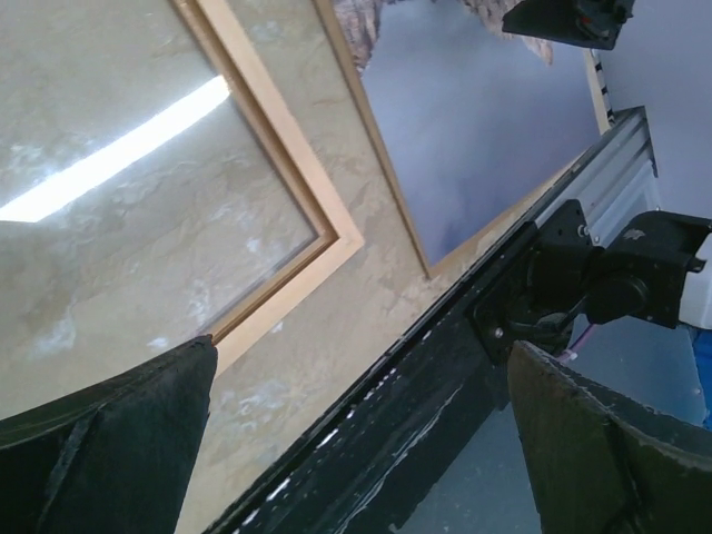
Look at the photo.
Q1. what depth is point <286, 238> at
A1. Around 12.1 inches.

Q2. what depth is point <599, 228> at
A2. Around 21.1 inches.

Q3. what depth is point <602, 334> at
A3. Around 21.3 inches.

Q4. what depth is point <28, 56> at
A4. Around 9.0 inches.

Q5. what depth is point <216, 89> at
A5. Around 10.9 inches.

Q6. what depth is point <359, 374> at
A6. Around 13.6 inches.

